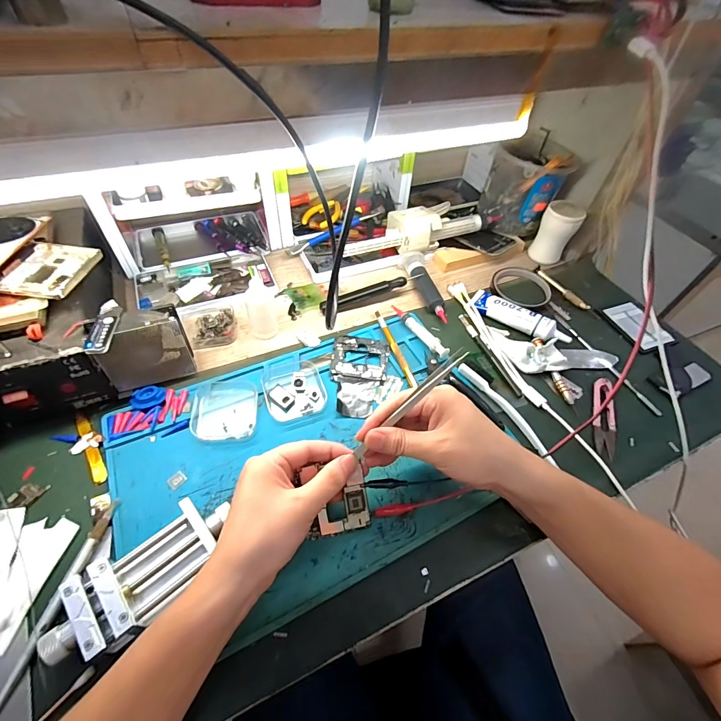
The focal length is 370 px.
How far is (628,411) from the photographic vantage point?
41.9 cm

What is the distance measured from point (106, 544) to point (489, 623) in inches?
19.36

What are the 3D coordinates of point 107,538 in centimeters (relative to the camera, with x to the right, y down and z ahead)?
(-21.1, 14.9, 30.9)

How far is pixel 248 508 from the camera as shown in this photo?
25.8 cm

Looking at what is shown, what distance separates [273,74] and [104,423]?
0.345 m

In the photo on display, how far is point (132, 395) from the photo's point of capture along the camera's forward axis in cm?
39.0

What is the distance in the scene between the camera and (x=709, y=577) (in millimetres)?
288

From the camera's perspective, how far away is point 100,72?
8.19 inches

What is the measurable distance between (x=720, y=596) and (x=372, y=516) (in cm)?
27.2

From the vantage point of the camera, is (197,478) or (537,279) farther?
(537,279)

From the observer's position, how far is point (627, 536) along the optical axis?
0.285 metres

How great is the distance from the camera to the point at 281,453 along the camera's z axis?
0.291 meters

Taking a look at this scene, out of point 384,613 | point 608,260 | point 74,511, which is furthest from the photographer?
point 608,260

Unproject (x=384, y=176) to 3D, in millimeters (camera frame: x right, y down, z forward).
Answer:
(39, -308, 617)

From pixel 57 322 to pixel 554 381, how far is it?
0.526m

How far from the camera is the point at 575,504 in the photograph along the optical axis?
279 millimetres

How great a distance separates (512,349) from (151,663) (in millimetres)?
433

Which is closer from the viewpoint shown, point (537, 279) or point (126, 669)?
point (126, 669)

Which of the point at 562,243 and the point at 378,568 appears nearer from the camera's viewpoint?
the point at 378,568

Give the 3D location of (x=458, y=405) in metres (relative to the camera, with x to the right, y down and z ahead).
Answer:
(0.079, 0.036, 0.298)

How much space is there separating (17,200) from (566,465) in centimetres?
60.3

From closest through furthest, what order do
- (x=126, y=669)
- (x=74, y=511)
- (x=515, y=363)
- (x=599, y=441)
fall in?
1. (x=126, y=669)
2. (x=74, y=511)
3. (x=599, y=441)
4. (x=515, y=363)

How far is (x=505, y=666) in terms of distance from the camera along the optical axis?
0.478 metres
